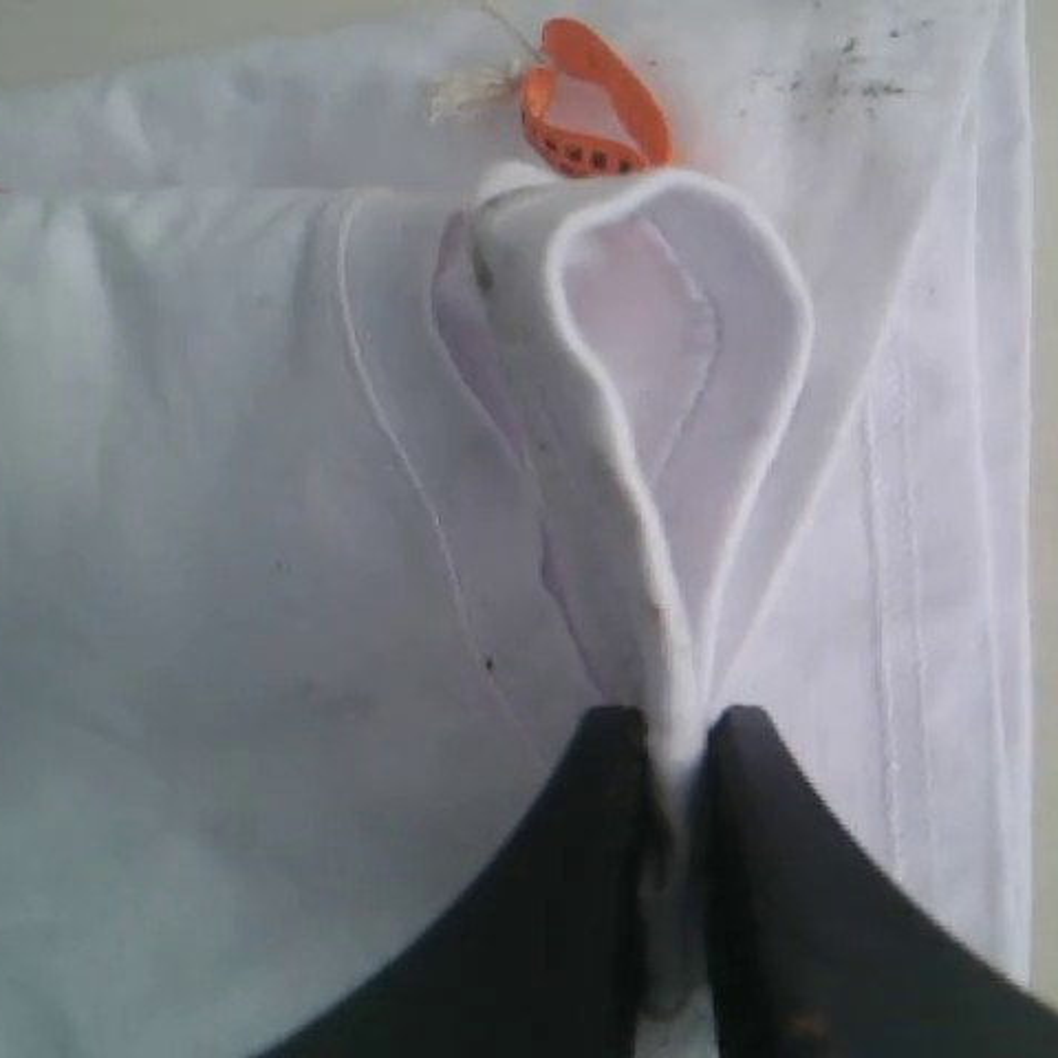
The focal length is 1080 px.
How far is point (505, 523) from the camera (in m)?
0.177
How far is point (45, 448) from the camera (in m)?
0.194
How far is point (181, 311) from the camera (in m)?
0.191
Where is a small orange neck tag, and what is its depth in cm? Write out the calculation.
Location: (576, 49)
Edge pixels: (544, 158), (631, 71)
Size in the image = √((631 − 544)² + (158 − 71)²) = 123 px
True size ≈ 2.1 cm
Distance from the camera = focal length × true size / size in the image = 1080 × 2.1 / 123 = 18.4 cm
